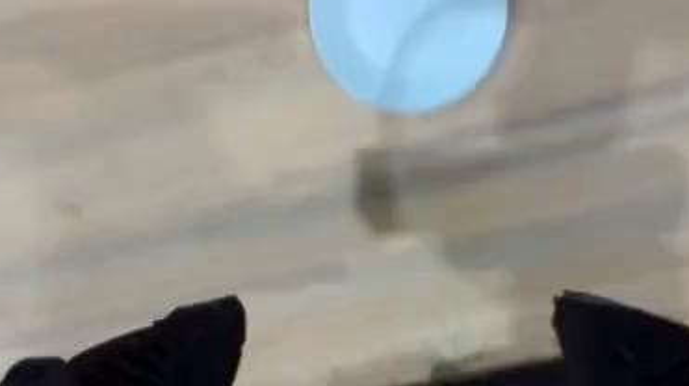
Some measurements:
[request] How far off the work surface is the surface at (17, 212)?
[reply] About 0.0 centimetres.
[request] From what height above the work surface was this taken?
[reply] About 42.5 centimetres.
